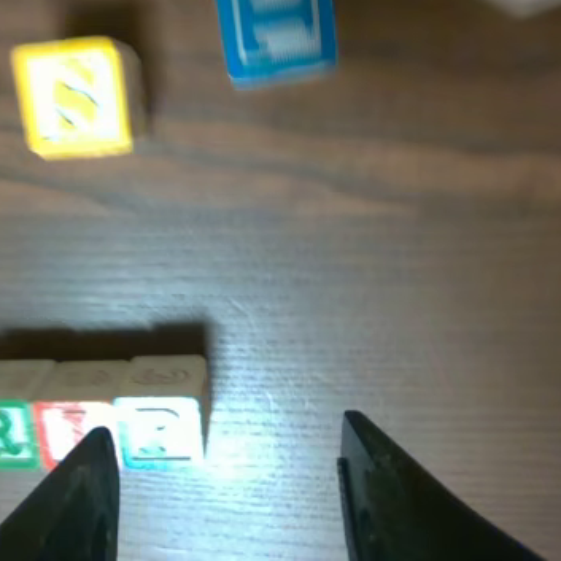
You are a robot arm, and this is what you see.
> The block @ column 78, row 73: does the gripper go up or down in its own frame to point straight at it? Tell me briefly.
The gripper should go up.
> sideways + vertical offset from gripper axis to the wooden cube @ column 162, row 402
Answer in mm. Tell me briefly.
Move the gripper 17 mm left and 44 mm down.
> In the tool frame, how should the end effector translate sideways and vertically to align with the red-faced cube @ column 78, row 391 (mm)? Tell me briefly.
Shift 49 mm left and 46 mm down.
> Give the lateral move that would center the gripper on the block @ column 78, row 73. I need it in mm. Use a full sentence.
In the left-right direction, the block @ column 78, row 73 is displaced from the claw by 38 mm left.
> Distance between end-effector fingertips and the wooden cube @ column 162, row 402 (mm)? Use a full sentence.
The straight-line distance between the gripper tips and the wooden cube @ column 162, row 402 is 85 mm.
